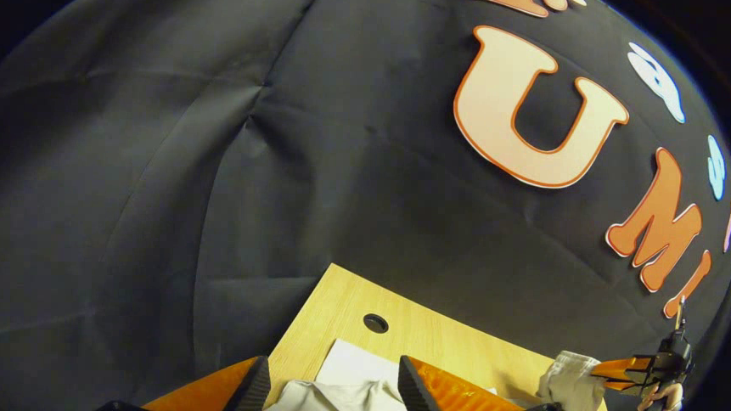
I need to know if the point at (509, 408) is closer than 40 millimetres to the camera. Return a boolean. false
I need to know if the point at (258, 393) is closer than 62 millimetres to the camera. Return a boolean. false
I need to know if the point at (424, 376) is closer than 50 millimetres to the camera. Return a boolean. false
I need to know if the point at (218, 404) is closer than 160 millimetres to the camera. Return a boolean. true
